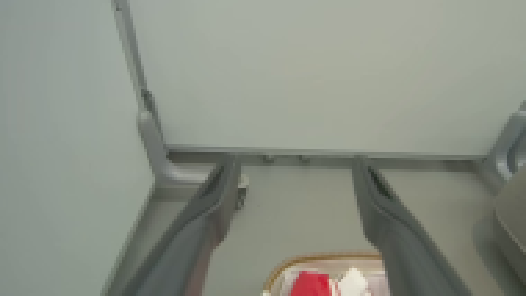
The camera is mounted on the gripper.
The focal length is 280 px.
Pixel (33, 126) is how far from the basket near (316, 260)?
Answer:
40.5 cm
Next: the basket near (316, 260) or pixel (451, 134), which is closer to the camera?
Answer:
the basket near (316, 260)
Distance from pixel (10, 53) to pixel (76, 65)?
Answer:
9.9 cm
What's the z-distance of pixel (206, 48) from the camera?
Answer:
60.1 cm
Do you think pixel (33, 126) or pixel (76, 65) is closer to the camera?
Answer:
pixel (33, 126)
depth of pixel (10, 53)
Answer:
27.4 cm
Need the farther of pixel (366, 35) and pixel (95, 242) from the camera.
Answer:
pixel (366, 35)
